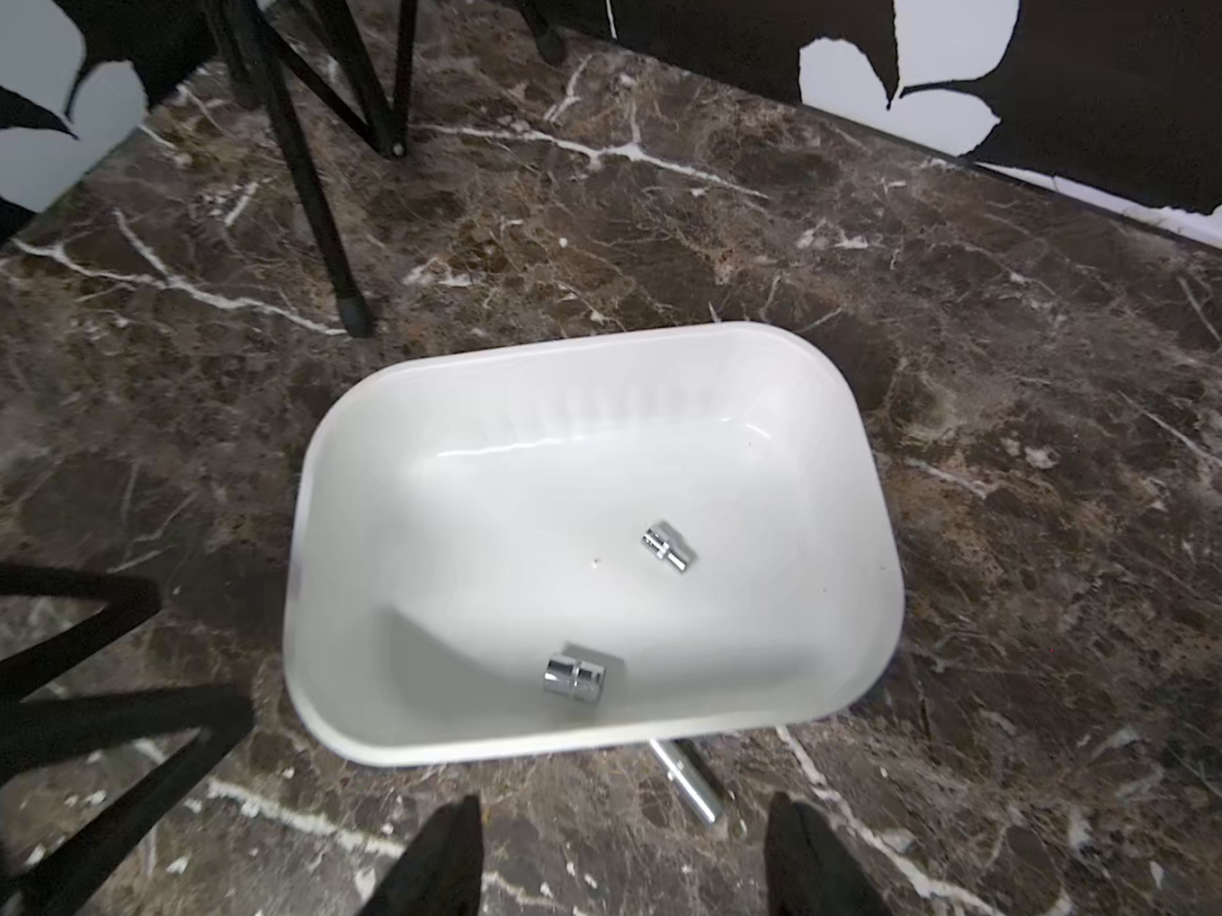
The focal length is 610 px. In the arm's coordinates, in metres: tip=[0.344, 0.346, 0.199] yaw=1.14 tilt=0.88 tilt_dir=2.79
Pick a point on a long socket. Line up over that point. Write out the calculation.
Long socket: pixel (689, 781)
Going straight down, the gripper lands at: (657, 784)
Offset right in the picture ≈ 0.013 m
Offset up in the picture ≈ 0.002 m
Picture right, in the arm's axes = (cos(yaw), sin(yaw)) = (cos(1.14), sin(1.14)) = (0.418, 0.909)
Picture up, in the arm's axes = (-sin(yaw), cos(yaw)) = (-0.909, 0.418)
Move = offset right × picture right + offset up × picture up = 0.013 × (0.418, 0.909) + 0.002 × (-0.909, 0.418) = (0.004, 0.013) m
Target = tip + move = (0.344, 0.346) + (0.004, 0.013) = (0.348, 0.359) m
Distance to move = √(0.004² + 0.013²) = 0.014 m
Lined up to begin with (within 0.02 m)? 0.014 < 0.02, so yes
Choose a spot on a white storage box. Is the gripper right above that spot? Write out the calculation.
White storage box: pixel (414, 449)
Going straight down, the gripper lands at: (657, 784)
Offset right in the picture ≈ -0.121 m
Offset up in the picture ≈ 0.144 m
Picture right, in the arm's axes = (cos(yaw), sin(yaw)) = (cos(1.14), sin(1.14)) = (0.418, 0.909)
Picture up, in the arm's axes = (-sin(yaw), cos(yaw)) = (-0.909, 0.418)
Move = offset right × picture right + offset up × picture up = -0.121 × (0.418, 0.909) + 0.144 × (-0.909, 0.418) = (-0.181, -0.050) m
Target = tip + move = (0.344, 0.346) + (-0.181, -0.050) = (0.163, 0.296) m
Distance to move = √((-0.181)² + (-0.050)²) = 0.188 m
Lined up (within 0.02 m)? 0.188 ≥ 0.02, so no
